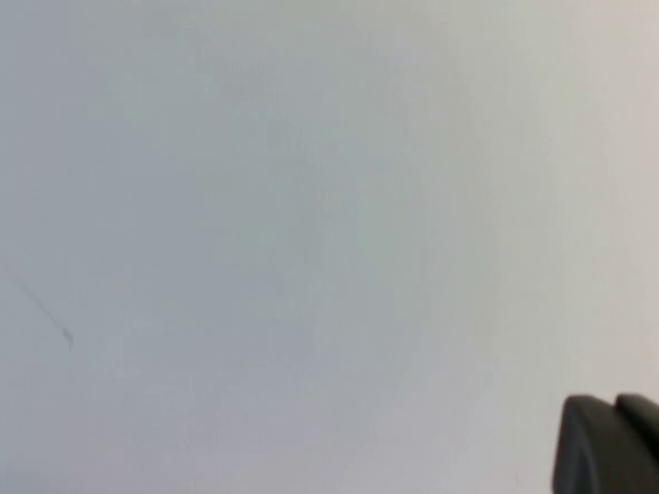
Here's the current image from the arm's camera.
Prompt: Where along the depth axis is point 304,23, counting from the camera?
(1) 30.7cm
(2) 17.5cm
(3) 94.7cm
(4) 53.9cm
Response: (1)

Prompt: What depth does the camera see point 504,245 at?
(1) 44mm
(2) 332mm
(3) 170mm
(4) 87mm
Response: (2)

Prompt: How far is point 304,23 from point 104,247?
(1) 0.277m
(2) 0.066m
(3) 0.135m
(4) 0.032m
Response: (3)

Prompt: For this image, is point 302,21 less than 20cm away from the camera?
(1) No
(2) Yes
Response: (1)

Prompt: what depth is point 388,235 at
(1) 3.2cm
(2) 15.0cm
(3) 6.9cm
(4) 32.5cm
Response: (4)

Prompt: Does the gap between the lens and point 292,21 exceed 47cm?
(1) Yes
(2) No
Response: (2)

